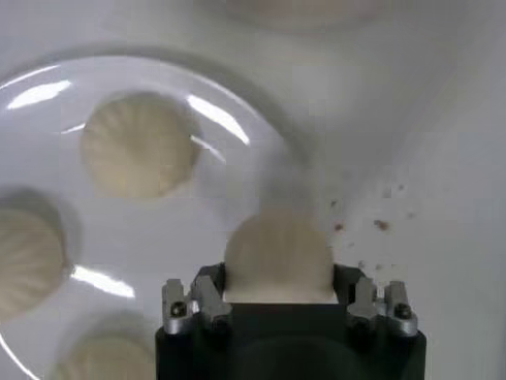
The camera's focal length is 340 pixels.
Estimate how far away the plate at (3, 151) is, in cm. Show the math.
Physical span ≈ 22.0 cm
Opposite edges: (56, 63), (140, 336)
Span in the image = sqrt((140 - 56)^2 + (336 - 63)^2) = 286 px
Depth = focal length * physical span / span in the image = 340 * 22.0 / 286 = 26.2 cm
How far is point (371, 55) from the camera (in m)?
0.328
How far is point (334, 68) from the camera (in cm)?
32.1
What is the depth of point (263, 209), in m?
0.294
